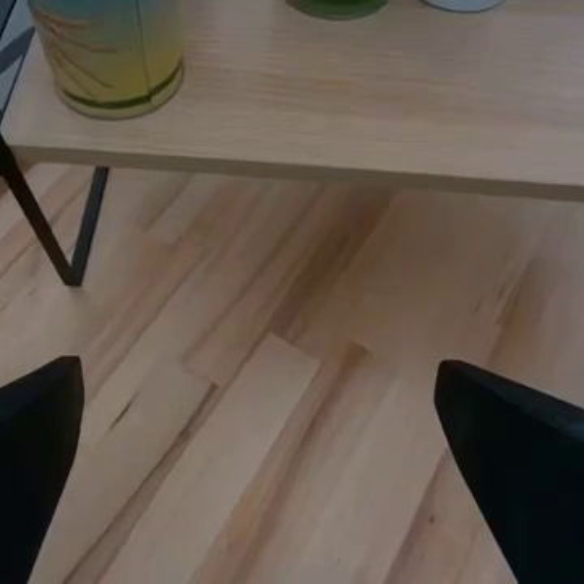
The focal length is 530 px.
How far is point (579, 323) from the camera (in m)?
0.366
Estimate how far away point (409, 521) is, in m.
0.311
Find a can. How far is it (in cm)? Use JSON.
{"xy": [111, 39], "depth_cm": 21.7}
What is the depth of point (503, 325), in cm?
36.6
